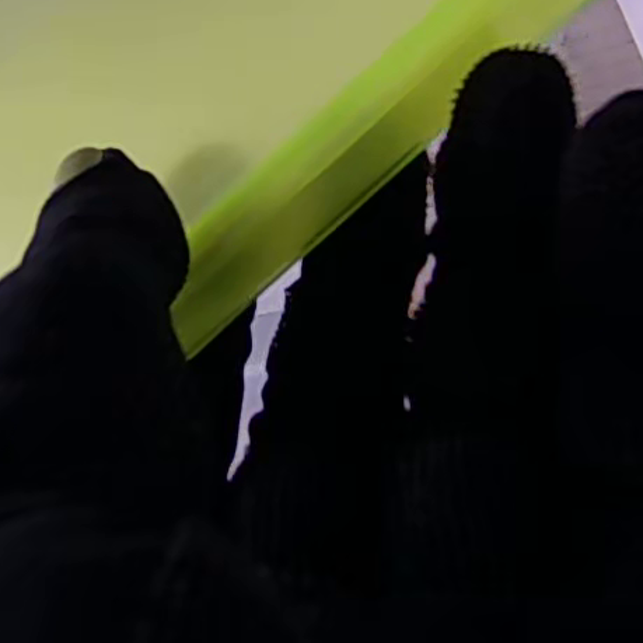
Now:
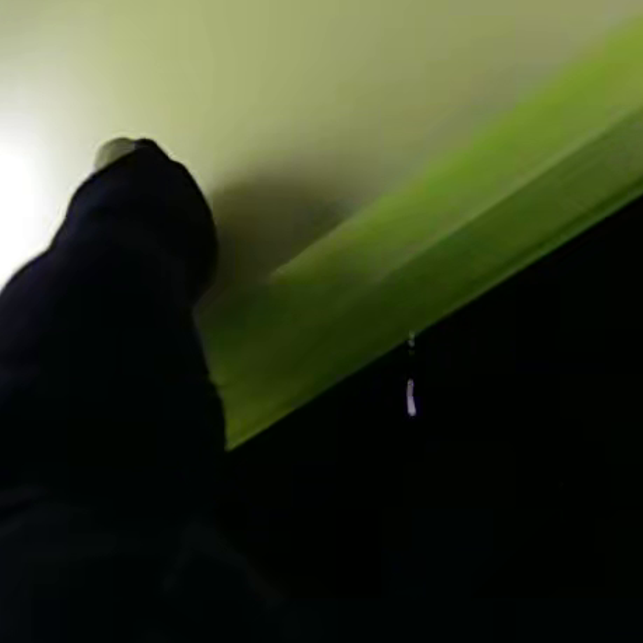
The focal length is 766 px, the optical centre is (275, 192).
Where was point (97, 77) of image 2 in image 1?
out of view
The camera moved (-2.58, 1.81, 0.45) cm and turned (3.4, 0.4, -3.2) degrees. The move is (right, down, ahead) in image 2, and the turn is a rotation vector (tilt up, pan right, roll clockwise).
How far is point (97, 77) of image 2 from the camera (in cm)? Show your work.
In image 1: out of view, so can't triangulate
Estimated depth ≈ 17.2 cm
